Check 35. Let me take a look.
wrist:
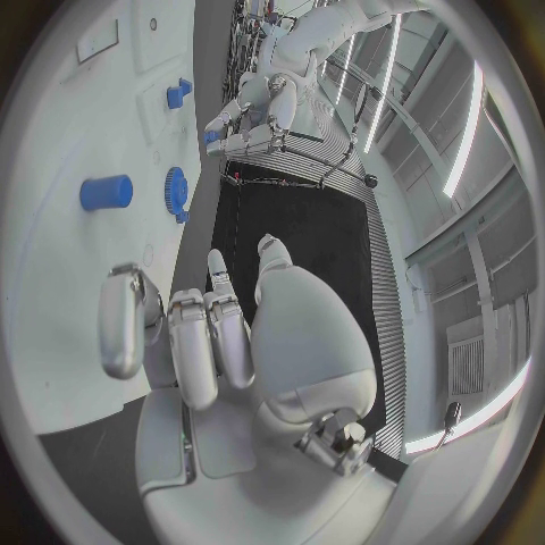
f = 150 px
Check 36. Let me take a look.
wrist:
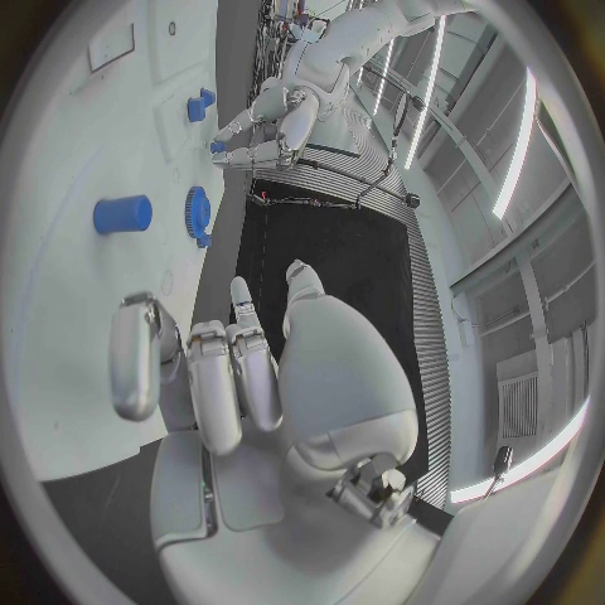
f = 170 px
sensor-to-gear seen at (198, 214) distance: 0.202 meters.
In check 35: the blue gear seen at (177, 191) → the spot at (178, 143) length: 0.071 meters.
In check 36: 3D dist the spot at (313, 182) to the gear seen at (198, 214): 1.113 meters.
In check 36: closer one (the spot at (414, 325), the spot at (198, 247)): The spot at (198, 247).
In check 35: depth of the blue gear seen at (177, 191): 0.199 meters.
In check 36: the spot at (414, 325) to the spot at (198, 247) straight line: 1.525 meters.
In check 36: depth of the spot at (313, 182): 1.109 meters.
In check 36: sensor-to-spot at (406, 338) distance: 1.153 meters.
